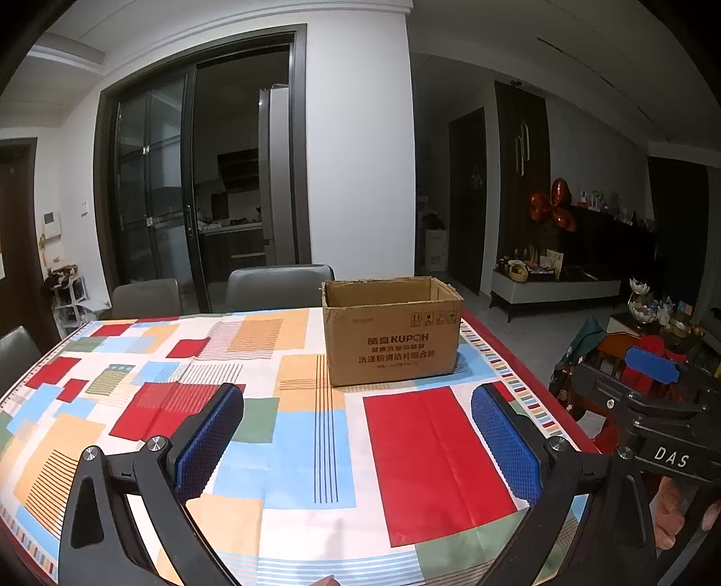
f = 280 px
Query: Find the depth of the point at column 362, row 126. Measure in metres.
Result: 1.274 metres
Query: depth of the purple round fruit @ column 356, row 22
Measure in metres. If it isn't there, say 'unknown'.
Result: unknown
Query: Please tell me the depth of the table @ column 278, row 451 as seen from the camera. Measure in metres. If it isn't there, say 'unknown'.
Result: 0.344 metres
Query: Depth estimate for the box @ column 391, row 331, please. Measure in metres. If it isn't there, say 'unknown'.
Result: 0.447 metres
